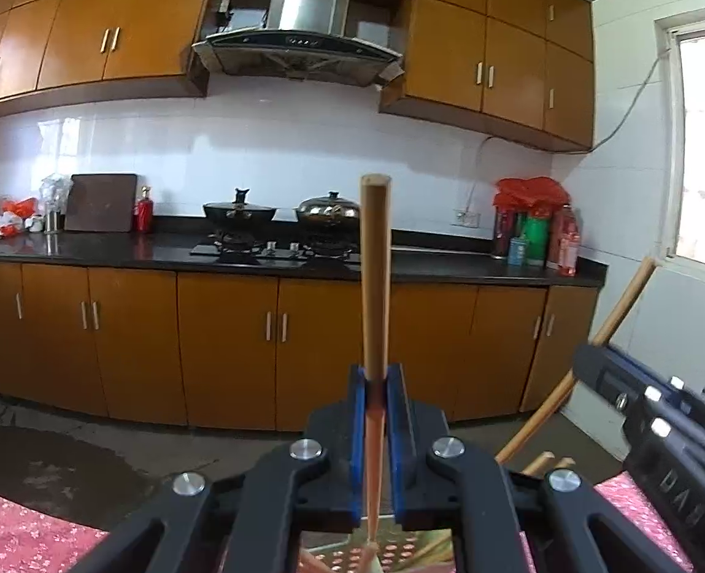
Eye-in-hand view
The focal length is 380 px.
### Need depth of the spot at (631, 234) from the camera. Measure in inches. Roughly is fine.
57

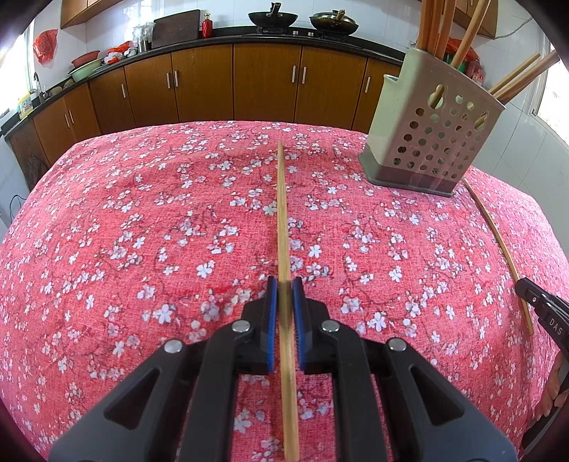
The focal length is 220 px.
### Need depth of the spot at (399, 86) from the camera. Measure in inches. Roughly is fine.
5

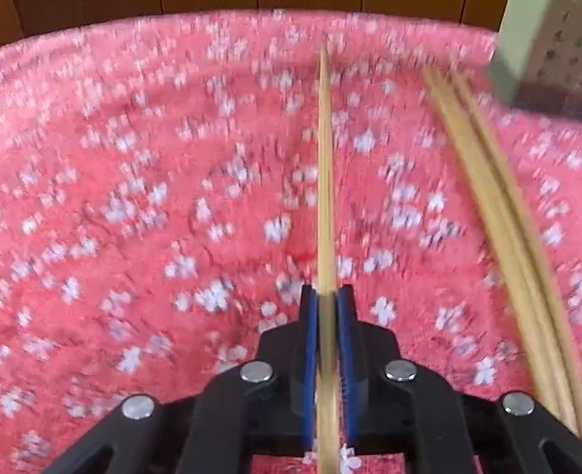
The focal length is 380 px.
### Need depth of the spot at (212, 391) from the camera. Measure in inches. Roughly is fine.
3

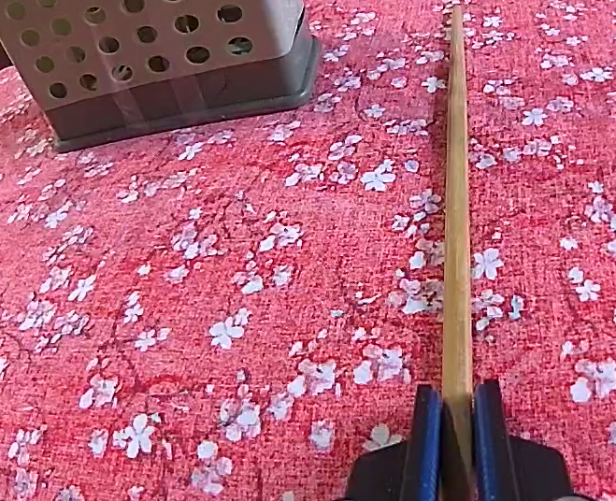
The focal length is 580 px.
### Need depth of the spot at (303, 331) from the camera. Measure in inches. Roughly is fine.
6

